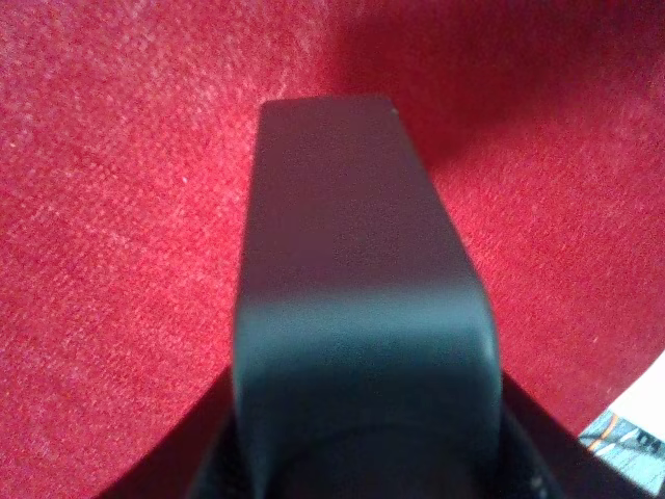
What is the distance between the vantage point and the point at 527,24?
0.208 meters

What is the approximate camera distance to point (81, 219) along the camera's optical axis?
23.0cm

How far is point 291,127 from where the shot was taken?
0.475ft

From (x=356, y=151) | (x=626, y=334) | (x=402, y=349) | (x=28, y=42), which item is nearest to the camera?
(x=402, y=349)

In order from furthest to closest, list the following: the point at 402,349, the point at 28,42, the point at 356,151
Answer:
the point at 28,42 > the point at 356,151 > the point at 402,349

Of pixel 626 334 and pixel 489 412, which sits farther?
pixel 626 334

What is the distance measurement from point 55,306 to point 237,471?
0.598 ft

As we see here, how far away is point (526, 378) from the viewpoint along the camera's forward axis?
278 millimetres

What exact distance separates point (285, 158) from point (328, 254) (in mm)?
42

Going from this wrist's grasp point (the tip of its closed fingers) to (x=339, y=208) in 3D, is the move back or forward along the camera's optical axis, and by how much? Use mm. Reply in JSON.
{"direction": "back", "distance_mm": 20}

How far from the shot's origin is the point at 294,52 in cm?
20.7

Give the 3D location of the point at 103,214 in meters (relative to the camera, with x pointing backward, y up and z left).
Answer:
(-0.230, 0.014, 0.085)

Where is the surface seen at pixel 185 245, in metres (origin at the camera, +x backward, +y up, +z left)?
(-0.238, 0.003, 0.058)

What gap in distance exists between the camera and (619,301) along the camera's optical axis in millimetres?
263

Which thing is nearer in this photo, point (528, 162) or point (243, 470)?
point (243, 470)

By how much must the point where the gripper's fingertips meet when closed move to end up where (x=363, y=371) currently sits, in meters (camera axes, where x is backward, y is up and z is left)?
(0.044, 0.015, 0.000)

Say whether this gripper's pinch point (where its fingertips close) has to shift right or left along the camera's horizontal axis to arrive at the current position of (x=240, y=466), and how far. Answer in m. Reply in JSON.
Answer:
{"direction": "left", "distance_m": 0.017}

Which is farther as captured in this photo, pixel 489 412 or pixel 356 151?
pixel 356 151

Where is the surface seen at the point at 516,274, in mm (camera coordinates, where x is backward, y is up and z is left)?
(-253, -9, -72)

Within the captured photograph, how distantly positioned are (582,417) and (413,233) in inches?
9.26

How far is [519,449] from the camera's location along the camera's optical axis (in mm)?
92

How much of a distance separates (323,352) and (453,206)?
0.547ft

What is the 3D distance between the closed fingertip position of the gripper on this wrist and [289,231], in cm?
4.3

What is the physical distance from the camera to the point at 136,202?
22.8 centimetres

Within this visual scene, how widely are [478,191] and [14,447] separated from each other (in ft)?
0.742

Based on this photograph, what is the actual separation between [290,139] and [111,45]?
0.098m

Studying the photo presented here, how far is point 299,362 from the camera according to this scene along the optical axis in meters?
0.079
